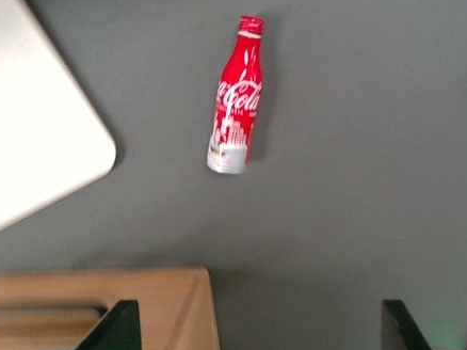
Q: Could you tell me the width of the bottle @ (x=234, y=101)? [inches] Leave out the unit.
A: 1.9
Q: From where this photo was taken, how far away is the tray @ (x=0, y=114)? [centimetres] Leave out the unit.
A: 52.9
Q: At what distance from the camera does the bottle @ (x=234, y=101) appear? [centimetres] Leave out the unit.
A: 47.1
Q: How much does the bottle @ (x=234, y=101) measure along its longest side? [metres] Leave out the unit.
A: 0.184
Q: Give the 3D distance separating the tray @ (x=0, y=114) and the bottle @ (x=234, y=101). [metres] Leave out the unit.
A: 0.316
